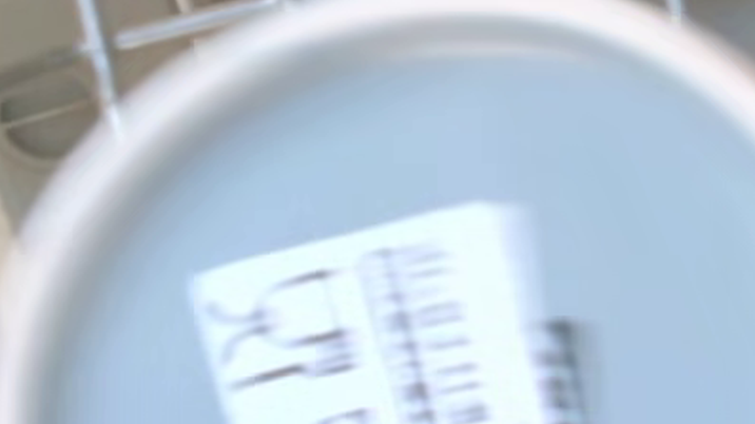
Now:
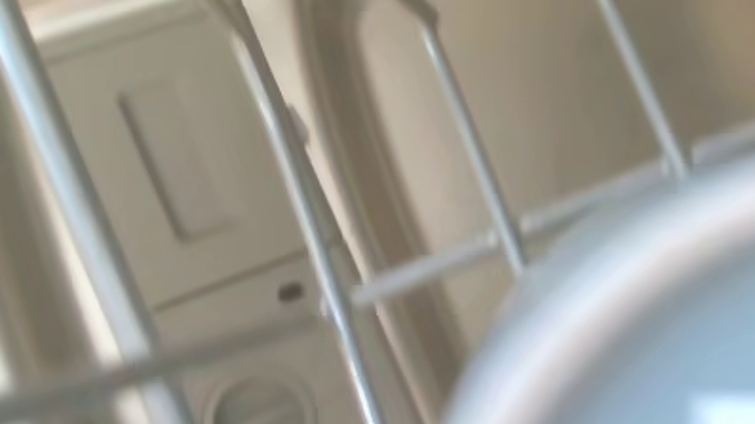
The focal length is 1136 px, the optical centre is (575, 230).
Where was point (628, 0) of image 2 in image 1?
out of view
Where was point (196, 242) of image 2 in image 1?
out of view
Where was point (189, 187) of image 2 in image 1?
out of view
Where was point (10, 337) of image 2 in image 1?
out of view
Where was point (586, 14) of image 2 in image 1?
out of view
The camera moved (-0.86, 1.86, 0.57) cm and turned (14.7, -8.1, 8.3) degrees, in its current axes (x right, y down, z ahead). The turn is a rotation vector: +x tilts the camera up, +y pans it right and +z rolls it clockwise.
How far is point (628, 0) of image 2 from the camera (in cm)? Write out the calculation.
Match in image 1: out of view, so can't triangulate
Depth ~ 47.5 cm
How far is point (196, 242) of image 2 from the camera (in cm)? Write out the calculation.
Match in image 1: out of view, so can't triangulate
Depth ~ 40.0 cm
